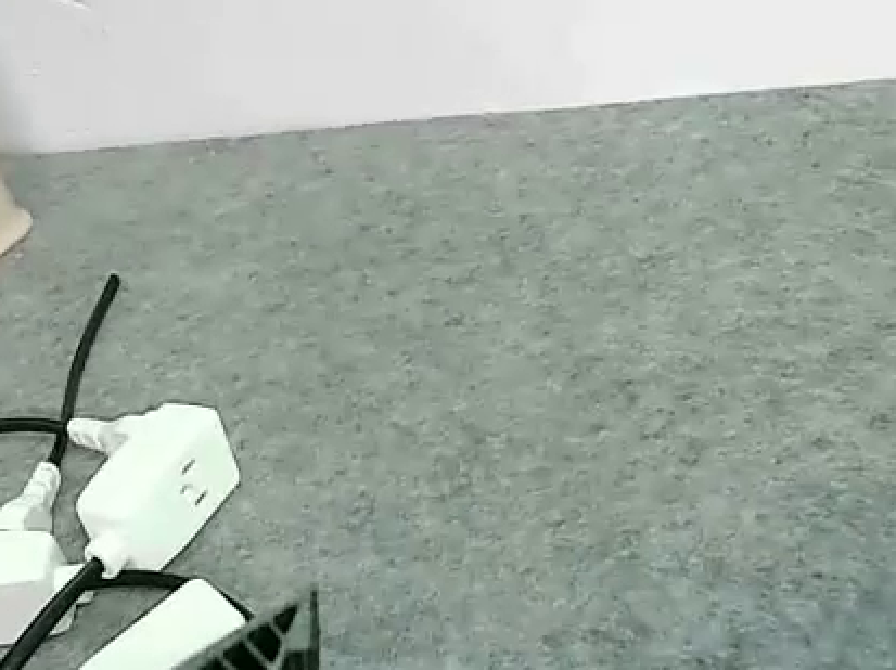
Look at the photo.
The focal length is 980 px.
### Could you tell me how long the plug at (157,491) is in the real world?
54 millimetres

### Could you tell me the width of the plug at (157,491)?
33 millimetres

